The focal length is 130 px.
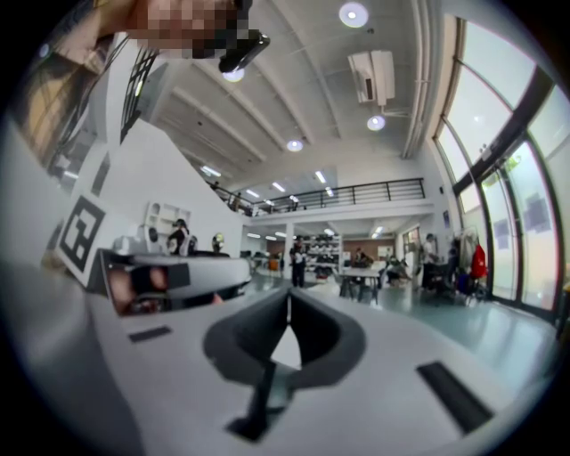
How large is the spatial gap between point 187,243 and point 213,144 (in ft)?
19.669

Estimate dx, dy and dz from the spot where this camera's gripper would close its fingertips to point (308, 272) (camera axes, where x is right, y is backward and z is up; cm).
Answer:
(74.3, -484.9, -176.9)

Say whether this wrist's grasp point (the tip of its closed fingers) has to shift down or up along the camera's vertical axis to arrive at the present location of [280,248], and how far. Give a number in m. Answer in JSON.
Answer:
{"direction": "down", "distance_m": 1.413}

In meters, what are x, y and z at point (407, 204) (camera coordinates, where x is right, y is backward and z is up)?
(3.715, -3.390, 0.643)

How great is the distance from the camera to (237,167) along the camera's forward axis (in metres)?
7.686

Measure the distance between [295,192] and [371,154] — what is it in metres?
5.449

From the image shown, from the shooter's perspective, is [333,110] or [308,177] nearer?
[333,110]

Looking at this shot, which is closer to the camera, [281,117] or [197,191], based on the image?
[197,191]

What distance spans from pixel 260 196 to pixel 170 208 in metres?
7.549

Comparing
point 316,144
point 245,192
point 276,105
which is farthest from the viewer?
point 245,192

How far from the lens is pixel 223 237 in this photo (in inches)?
145.29

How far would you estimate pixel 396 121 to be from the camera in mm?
3267

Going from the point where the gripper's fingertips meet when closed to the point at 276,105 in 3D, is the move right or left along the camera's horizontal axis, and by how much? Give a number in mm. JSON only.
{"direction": "left", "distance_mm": 486}

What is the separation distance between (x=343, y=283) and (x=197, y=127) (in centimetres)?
787.9

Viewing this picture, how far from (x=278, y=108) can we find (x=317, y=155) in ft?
8.541

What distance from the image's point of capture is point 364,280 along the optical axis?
408.4 cm

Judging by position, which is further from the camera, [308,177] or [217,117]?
[308,177]

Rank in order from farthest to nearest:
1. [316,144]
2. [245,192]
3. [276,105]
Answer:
1. [245,192]
2. [316,144]
3. [276,105]

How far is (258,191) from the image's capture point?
9.045 m

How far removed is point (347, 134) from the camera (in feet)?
15.387

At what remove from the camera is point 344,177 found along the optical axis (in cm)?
494.5

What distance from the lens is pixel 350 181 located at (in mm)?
4791

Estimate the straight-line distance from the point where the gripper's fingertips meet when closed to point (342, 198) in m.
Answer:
5.163

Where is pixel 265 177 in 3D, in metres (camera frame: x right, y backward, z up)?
(-1.271, -6.921, 2.541)

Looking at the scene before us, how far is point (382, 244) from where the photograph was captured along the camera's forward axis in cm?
696.7

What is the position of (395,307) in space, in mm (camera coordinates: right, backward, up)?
(2161, -2031, -1688)

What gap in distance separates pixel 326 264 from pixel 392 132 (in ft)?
18.685
